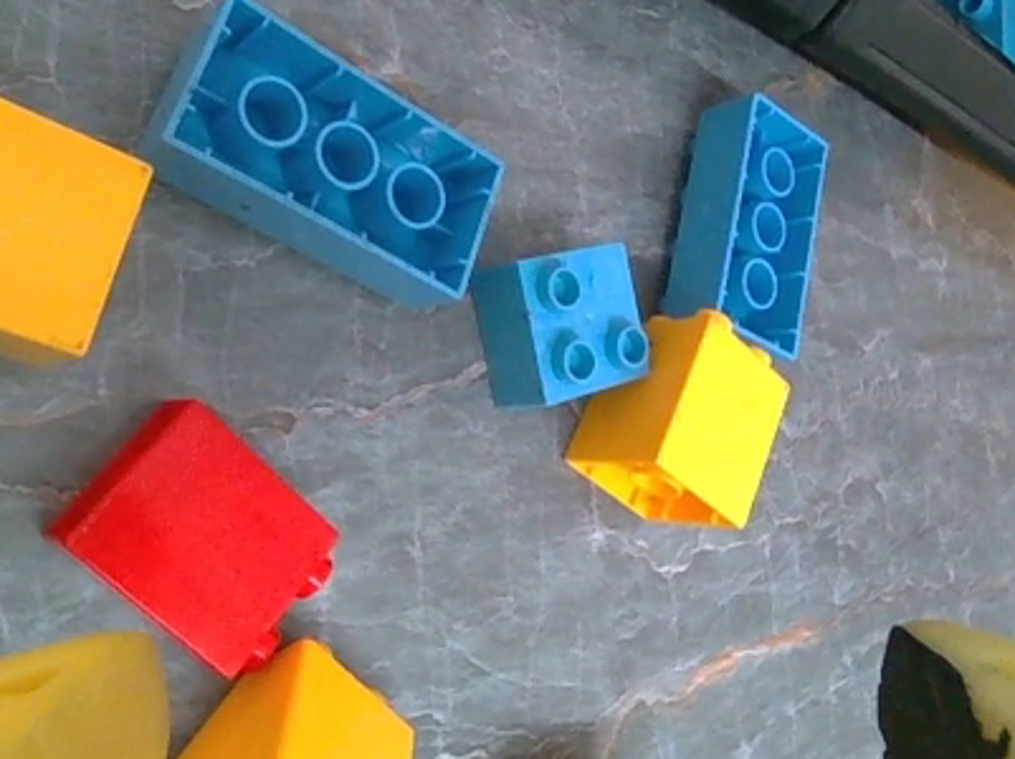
In a coordinate system for this image where y increases upward, would the long blue brick at (x=327, y=180) get a higher y value than the small blue brick at (x=565, y=322)?
Yes.
Would pushing the long blue brick at (x=327, y=180) away from the small blue brick at (x=565, y=322) send it rightward in this image?
No.
If the small blue brick at (x=565, y=322) tows the long blue brick at (x=327, y=180) behind it, which way is the pair heading in the image, left or right?
Right.
After applying np.flipud to the image, which would appear lower, the small blue brick at (x=565, y=322) or the long blue brick at (x=327, y=180)?
The long blue brick.
